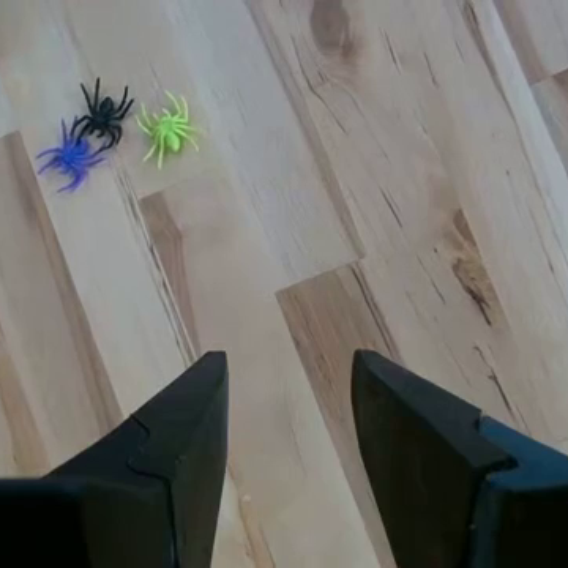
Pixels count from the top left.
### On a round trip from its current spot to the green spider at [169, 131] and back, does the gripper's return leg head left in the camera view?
no

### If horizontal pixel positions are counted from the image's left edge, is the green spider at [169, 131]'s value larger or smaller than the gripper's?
smaller

